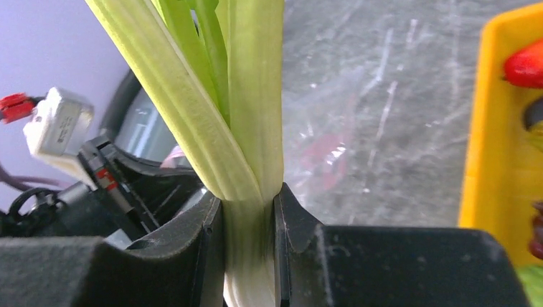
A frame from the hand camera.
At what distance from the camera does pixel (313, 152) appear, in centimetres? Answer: Close to 55.6 cm.
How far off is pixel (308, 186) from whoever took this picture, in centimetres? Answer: It's about 54.0 cm away.
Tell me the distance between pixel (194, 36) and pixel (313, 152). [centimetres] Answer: approx 46.2 cm
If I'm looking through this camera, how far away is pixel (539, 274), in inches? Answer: About 9.7 in from the camera.
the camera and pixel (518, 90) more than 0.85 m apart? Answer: No
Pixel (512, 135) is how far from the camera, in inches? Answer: Approximately 13.2 in.
